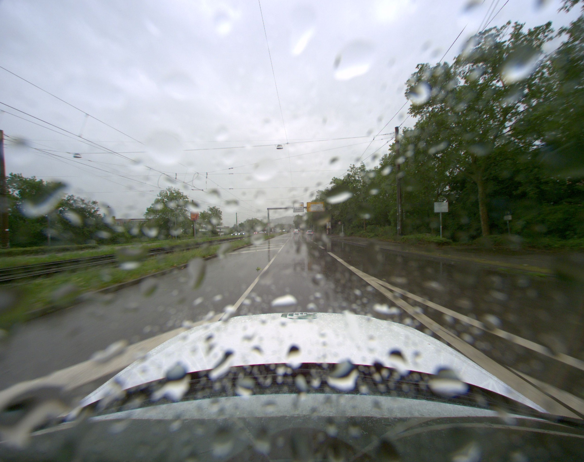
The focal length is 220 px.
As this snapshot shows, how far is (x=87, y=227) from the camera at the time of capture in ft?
137

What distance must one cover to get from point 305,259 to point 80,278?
137 ft

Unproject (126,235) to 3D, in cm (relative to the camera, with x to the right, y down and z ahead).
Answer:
(-3588, 117, 4614)

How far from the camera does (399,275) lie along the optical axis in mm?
7276

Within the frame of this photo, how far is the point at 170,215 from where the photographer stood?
179ft

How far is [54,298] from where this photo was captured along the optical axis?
437 cm

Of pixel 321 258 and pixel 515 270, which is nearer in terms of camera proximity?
pixel 515 270

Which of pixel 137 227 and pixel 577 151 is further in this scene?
pixel 137 227

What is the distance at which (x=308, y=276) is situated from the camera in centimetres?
4557

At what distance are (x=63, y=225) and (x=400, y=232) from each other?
49.1 meters

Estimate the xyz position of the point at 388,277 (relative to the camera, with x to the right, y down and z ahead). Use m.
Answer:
(2.94, 1.49, 6.93)

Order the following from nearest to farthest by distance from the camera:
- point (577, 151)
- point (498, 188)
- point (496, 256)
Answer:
point (496, 256), point (577, 151), point (498, 188)

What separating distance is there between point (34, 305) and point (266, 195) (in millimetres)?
42195

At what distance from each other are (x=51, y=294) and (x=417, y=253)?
573 inches

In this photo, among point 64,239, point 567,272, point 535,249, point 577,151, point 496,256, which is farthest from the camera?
point 64,239

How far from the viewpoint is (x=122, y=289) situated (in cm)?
585

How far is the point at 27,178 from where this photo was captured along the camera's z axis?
3521 centimetres

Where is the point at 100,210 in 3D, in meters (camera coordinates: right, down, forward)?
(-36.27, -3.48, 40.44)

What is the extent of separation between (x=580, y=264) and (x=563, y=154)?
19.1 m

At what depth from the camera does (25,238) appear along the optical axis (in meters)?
31.7

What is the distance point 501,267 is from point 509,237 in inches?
452

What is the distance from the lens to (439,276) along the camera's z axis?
696cm

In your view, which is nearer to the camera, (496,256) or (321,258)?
(496,256)
